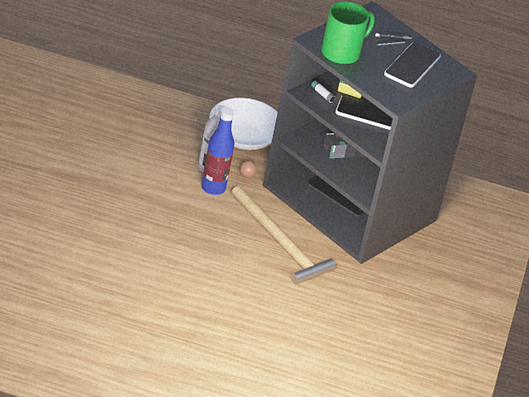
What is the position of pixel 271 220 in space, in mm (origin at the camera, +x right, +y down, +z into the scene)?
(16, 51, 4906)

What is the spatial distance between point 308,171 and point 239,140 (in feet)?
0.64

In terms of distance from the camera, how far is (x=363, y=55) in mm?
4743

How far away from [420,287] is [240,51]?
1.93 metres

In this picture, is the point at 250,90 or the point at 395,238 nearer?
the point at 395,238

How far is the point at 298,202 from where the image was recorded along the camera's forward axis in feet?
16.36

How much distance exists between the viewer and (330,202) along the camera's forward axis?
5.00 m

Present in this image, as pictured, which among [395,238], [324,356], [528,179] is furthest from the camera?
[528,179]

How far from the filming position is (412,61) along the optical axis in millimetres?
4739

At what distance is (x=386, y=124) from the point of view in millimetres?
4785

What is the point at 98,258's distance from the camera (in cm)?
475.3

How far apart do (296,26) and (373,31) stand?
6.381 ft

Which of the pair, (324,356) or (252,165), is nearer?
(324,356)

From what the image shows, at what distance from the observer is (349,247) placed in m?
4.89

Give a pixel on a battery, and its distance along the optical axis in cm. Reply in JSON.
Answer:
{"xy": [323, 91], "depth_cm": 482.8}

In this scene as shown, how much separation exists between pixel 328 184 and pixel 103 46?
5.461 ft

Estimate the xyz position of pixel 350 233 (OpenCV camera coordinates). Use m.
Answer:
(0.200, 0.082, 4.931)

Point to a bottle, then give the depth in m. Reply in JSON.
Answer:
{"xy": [219, 155], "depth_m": 4.901}

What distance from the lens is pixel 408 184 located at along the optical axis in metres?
4.82
